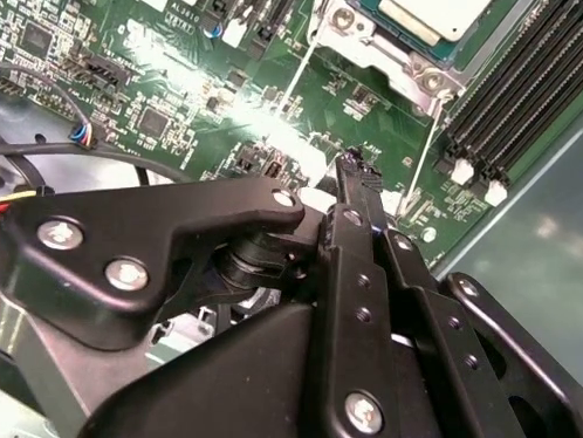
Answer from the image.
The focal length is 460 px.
Prompt: Give the depth of the spot at (32,151) relative to the camera. Reply in plain English.
Response: The depth of the spot at (32,151) is 8.4 in.

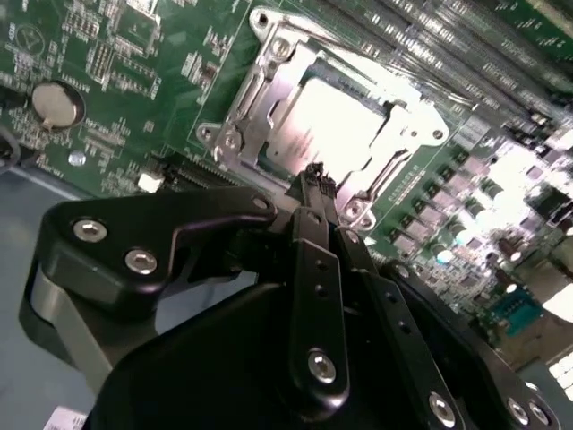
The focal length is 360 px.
Prompt: Give the depth of the spot at (413,374) relative to the camera. Reply in plain English.
Response: The depth of the spot at (413,374) is 2.7 in.

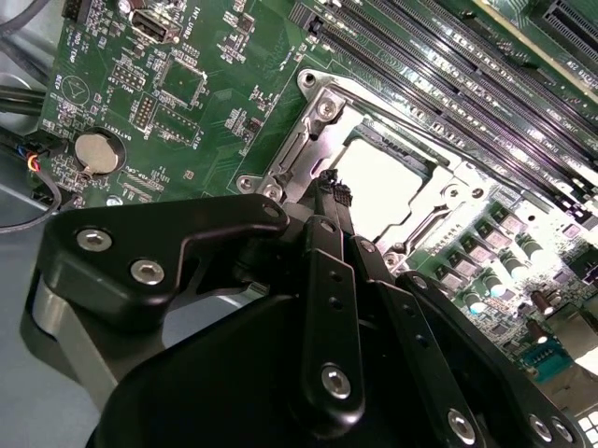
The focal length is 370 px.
Prompt: Give the depth of the spot at (513,307) relative to the camera. Reply in plain English.
Response: The depth of the spot at (513,307) is 8.1 in.

